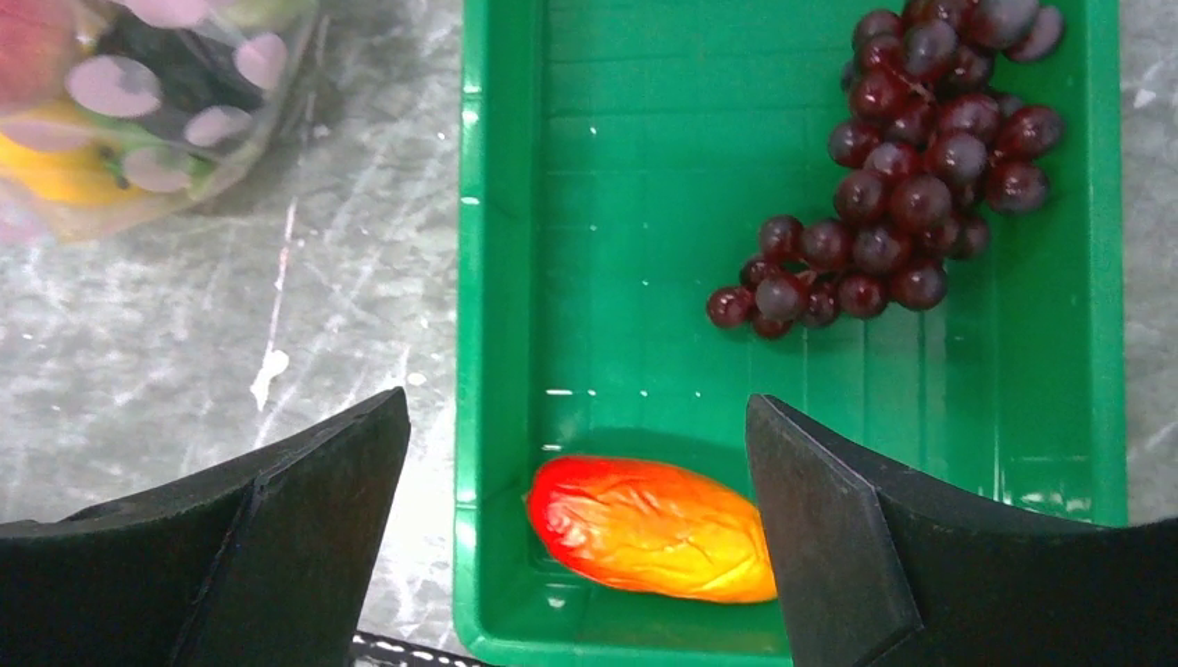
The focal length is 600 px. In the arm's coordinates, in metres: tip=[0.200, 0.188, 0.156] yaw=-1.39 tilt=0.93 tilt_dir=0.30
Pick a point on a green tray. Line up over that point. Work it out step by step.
Green tray: at (652, 107)
Going straight down, the gripper lands at: (638, 383)
Error right in the picture ~ 0.008 m
Error up in the picture ~ 0.135 m
Picture right, in the arm's axes = (cos(yaw), sin(yaw)) = (cos(-1.39), sin(-1.39)) = (0.180, -0.984)
Picture up, in the arm's axes = (-sin(yaw), cos(yaw)) = (0.984, 0.180)
Move = error right * picture right + error up * picture up = 0.008 * (0.180, -0.984) + 0.135 * (0.984, 0.180) = (0.134, 0.016) m
Target = tip + move = (0.200, 0.188) + (0.134, 0.016) = (0.334, 0.204) m
Length of the move = sqrt(0.134**2 + 0.016**2) = 0.135 m
Lined up before the move (within 0.02 m)? 0.135 >= 0.02, so no
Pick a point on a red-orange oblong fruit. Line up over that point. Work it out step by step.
Red-orange oblong fruit: at (639, 524)
Going straight down, the gripper lands at: (638, 383)
Error right in the picture ~ 0.005 m
Error up in the picture ~ -0.055 m
Picture right, in the arm's axes = (cos(yaw), sin(yaw)) = (cos(-1.39), sin(-1.39)) = (0.180, -0.984)
Picture up, in the arm's axes = (-sin(yaw), cos(yaw)) = (0.984, 0.180)
Move = error right * picture right + error up * picture up = 0.005 * (0.180, -0.984) + (-0.055) * (0.984, 0.180) = (-0.053, -0.015) m
Target = tip + move = (0.200, 0.188) + (-0.053, -0.015) = (0.147, 0.173) m
Length of the move = sqrt((-0.053)**2 + (-0.015)**2) = 0.055 m
Lined up before the move (within 0.02 m)? 0.055 >= 0.02, so no
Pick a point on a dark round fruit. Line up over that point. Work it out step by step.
Dark round fruit: at (1016, 181)
Going straight down, the gripper lands at: (638, 383)
Error right in the picture ~ 0.145 m
Error up in the picture ~ 0.076 m
Picture right, in the arm's axes = (cos(yaw), sin(yaw)) = (cos(-1.39), sin(-1.39)) = (0.180, -0.984)
Picture up, in the arm's axes = (-sin(yaw), cos(yaw)) = (0.984, 0.180)
Move = error right * picture right + error up * picture up = 0.145 * (0.180, -0.984) + 0.076 * (0.984, 0.180) = (0.101, -0.129) m
Target = tip + move = (0.200, 0.188) + (0.101, -0.129) = (0.301, 0.059) m
Length of the move = sqrt(0.101**2 + (-0.129)**2) = 0.164 m
Lined up before the move (within 0.02 m)? 0.164 >= 0.02, so no
